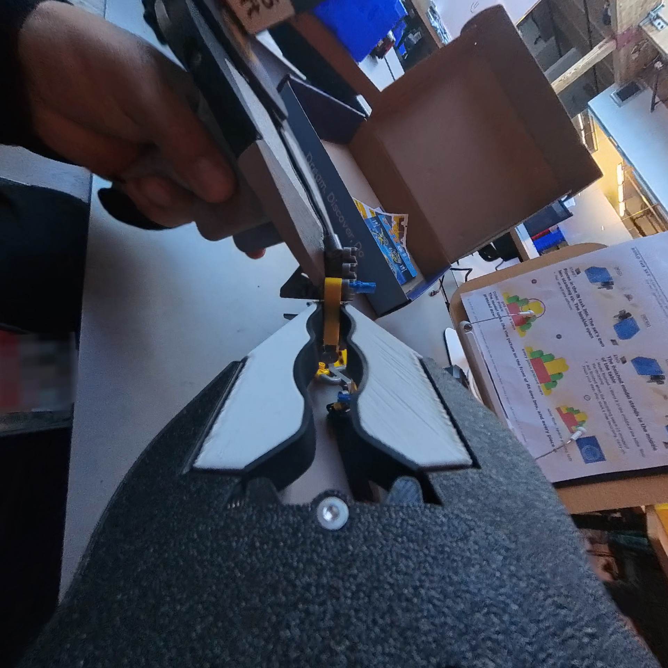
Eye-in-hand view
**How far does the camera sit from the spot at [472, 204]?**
51.3 centimeters, roughly.

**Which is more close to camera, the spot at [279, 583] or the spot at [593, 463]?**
The spot at [279, 583].

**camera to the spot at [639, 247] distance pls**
Roughly 38.6 centimeters.

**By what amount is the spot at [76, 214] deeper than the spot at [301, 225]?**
14.5 centimeters farther.

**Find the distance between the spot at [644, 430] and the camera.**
Around 34.9 centimeters.

